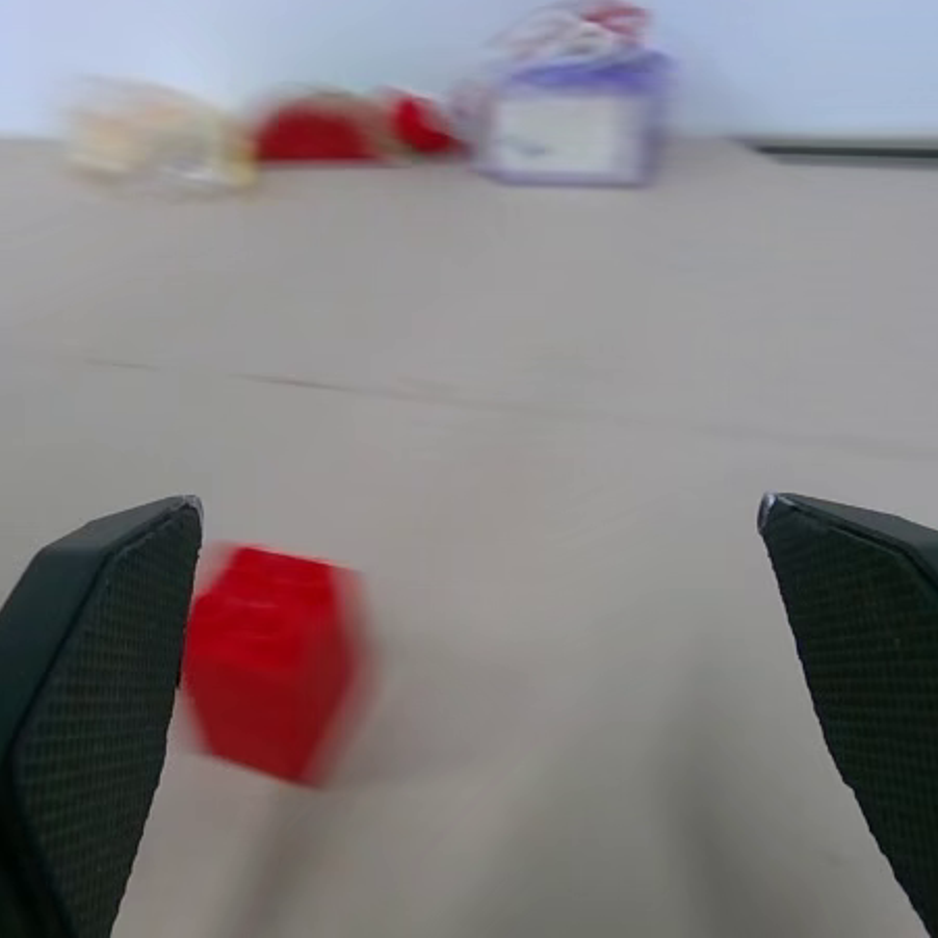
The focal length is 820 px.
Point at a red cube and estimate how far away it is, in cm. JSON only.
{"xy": [271, 660], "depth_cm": 15.6}
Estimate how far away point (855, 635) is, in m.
0.081
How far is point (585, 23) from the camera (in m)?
0.509
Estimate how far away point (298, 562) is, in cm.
17.1
